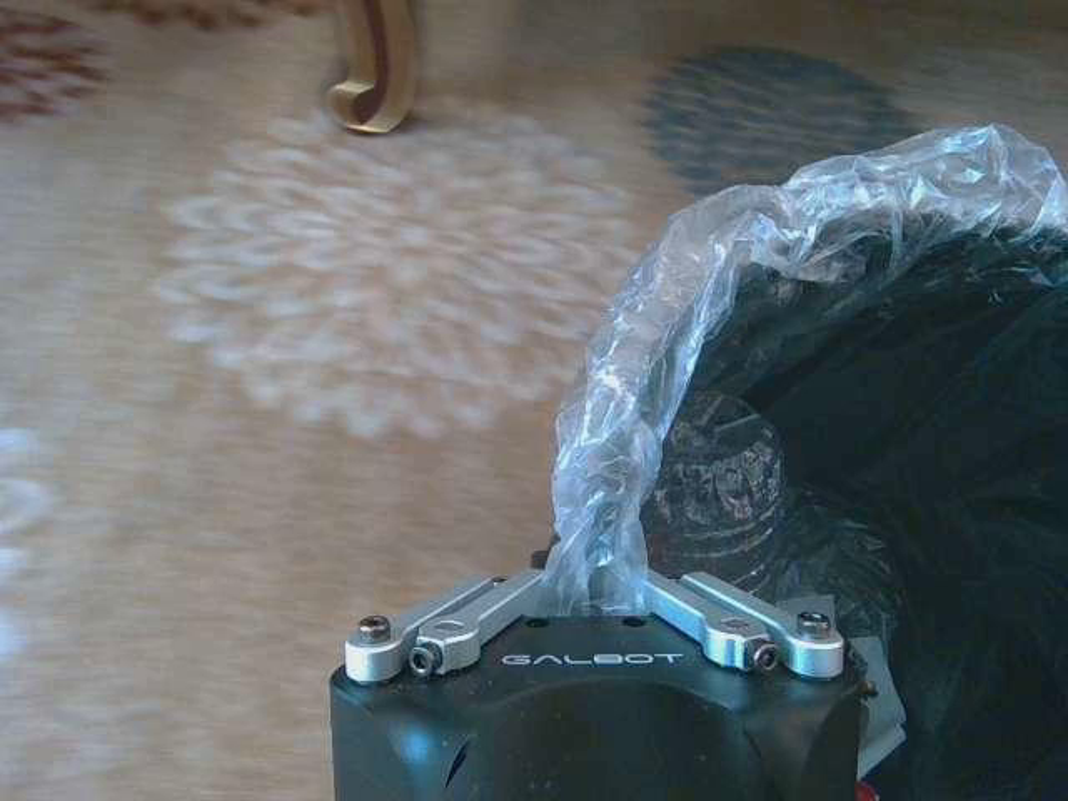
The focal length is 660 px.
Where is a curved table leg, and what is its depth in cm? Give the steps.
Position in the image: (371, 75)
Opposite edges: (347, 65), (415, 68)
Size in pixels = sqrt((415 - 347)^2 + (68 - 65)^2) = 68 px
True size: about 6.7 cm
Depth = focal length * true size / size in pixels = 660 * 6.7 / 68 = 65.0 cm
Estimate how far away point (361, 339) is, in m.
0.57
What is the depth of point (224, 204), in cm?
63.6
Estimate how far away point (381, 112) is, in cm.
68.7
